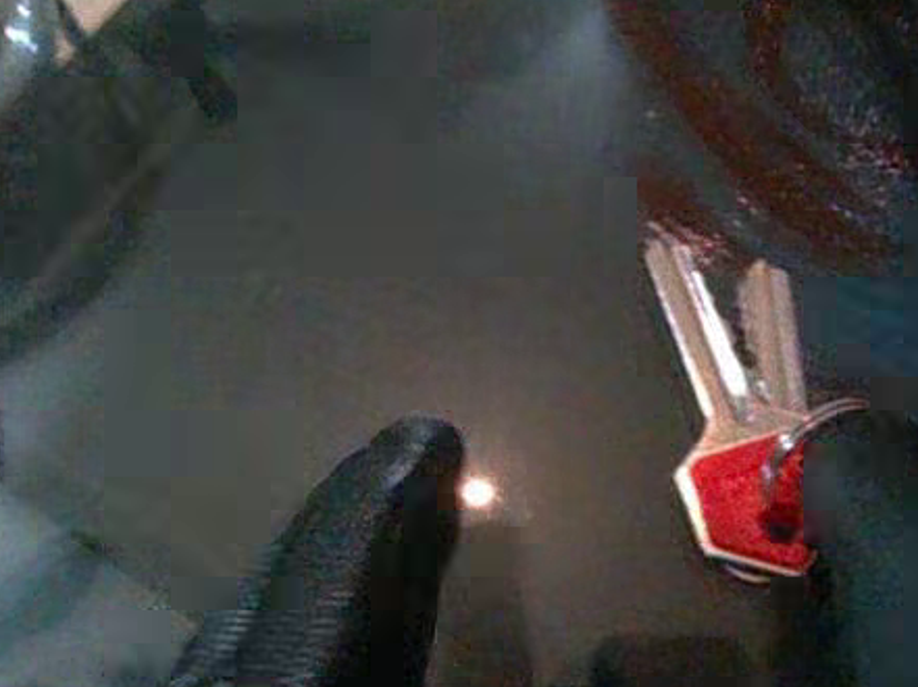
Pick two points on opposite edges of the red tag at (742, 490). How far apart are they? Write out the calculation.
Actual size ≈ 1.7 cm
Edges: (734, 445), (756, 569)
Size in the image = √((756 − 734)² + (569 − 445)²) = 126 px
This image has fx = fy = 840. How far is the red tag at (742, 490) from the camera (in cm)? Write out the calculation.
Depth = focal length × actual size / size in the image = 840 × 1.7 / 126 = 11.3 cm
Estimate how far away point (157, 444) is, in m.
0.14
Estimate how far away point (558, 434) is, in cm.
12.9
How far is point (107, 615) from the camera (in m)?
0.13
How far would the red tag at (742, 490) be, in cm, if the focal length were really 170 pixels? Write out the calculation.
Depth = focal length × actual size / size in the image = 170 × 1.7 / 126 = 2.3 cm
